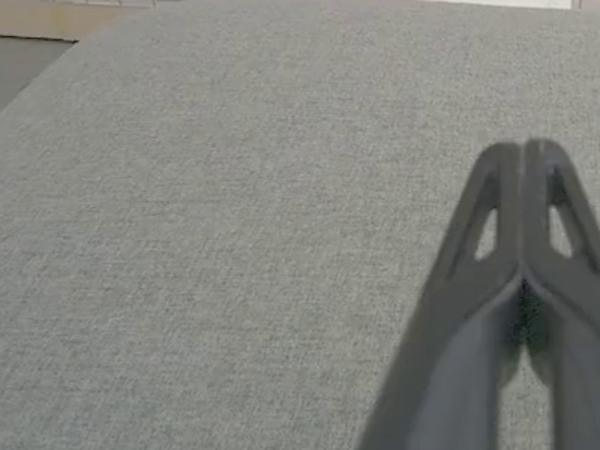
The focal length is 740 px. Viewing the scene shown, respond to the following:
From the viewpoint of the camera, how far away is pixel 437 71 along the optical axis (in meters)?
0.380

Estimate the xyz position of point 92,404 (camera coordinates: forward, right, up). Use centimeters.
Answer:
(26.7, -6.3, -5.5)

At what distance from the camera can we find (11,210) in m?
0.354

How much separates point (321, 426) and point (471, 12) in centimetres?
28.0

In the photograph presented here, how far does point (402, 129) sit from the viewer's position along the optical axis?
13.51 inches

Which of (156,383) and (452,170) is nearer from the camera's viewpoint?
(156,383)

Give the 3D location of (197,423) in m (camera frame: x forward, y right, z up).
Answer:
(0.252, -0.030, -0.060)

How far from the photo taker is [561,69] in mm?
360

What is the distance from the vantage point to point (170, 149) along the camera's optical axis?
1.208 ft

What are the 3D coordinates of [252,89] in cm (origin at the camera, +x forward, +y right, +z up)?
(39.7, -2.5, 7.1)

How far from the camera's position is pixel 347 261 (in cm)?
28.7

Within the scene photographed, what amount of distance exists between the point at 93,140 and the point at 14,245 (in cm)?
7.4

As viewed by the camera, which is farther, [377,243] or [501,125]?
[501,125]

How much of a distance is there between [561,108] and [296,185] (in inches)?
5.07

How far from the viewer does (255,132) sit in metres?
0.364

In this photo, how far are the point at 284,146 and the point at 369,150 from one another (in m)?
0.041

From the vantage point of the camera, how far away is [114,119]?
0.398 m

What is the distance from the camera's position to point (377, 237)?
29.4cm

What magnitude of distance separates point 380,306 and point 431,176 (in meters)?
0.071
